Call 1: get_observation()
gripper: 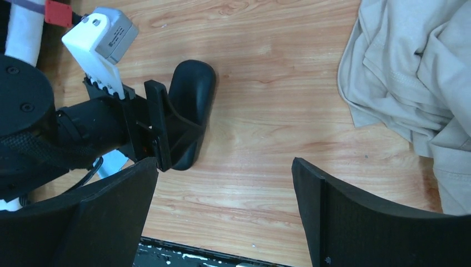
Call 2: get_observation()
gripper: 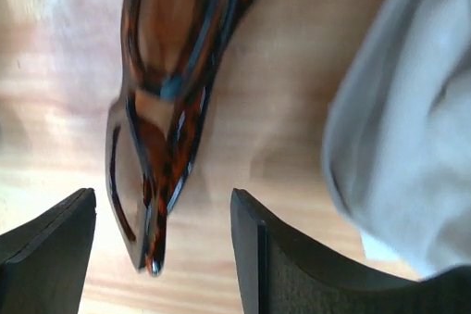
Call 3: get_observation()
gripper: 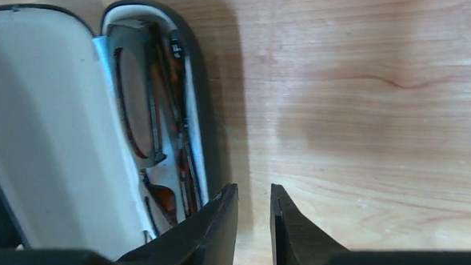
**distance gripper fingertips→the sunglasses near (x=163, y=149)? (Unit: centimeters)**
That's about 4.4 cm.

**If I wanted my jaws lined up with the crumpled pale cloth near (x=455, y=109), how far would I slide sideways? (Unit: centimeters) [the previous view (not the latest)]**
It comes to 7.6 cm to the right.

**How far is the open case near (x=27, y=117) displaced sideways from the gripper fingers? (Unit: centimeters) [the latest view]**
About 9.1 cm to the left, I think.

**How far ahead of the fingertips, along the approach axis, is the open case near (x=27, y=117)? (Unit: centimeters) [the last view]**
Around 1.7 cm forward.

